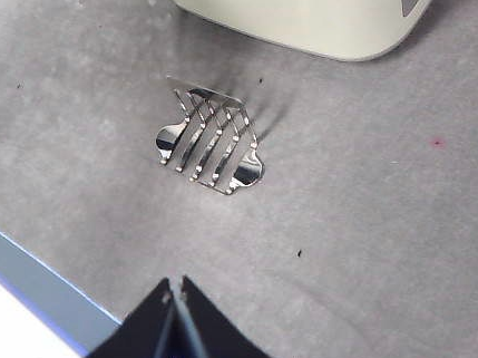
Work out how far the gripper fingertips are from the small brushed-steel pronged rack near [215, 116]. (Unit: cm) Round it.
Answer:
37 cm.
